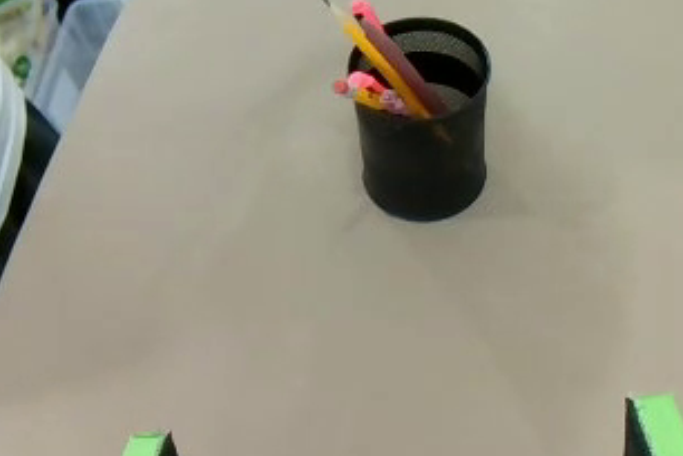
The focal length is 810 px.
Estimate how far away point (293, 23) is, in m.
0.64
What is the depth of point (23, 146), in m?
0.75
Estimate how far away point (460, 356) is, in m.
0.46
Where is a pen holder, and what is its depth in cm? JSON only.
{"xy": [425, 166], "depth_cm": 47.4}
